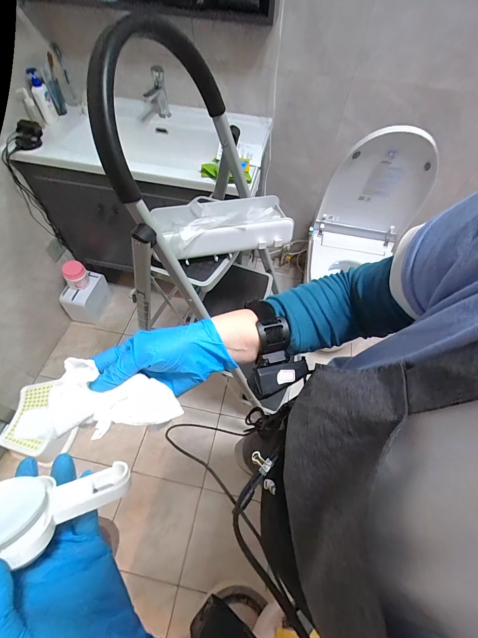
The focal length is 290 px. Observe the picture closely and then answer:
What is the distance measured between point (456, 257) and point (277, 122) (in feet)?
3.699

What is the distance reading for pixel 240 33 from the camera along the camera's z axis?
82.8cm

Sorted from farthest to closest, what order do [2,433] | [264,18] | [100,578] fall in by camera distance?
[2,433] > [264,18] > [100,578]

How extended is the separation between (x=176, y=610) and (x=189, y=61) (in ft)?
5.023

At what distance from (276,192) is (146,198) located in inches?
23.60

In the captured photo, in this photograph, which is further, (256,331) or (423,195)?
(423,195)

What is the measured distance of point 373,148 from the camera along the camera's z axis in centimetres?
92.2

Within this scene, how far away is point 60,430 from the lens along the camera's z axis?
0.808 feet

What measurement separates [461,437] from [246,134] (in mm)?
1211

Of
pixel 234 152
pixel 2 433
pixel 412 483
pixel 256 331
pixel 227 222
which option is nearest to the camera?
pixel 412 483

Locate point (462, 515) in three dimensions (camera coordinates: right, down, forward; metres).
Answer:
(0.122, 0.107, 0.155)

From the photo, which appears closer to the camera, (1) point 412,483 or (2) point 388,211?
(1) point 412,483

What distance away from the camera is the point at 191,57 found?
1.724ft

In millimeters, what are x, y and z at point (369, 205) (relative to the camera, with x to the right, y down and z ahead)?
(526, -456, 1158)

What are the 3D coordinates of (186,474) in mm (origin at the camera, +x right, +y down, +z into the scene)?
(-222, 653, 1203)

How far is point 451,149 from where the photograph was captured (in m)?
1.090

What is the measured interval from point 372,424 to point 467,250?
14.6cm

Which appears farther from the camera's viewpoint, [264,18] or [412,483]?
[264,18]

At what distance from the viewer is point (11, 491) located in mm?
204

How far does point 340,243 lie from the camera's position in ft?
4.366

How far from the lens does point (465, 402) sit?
168 mm

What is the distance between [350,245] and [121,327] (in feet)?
4.033

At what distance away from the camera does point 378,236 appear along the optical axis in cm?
129.4
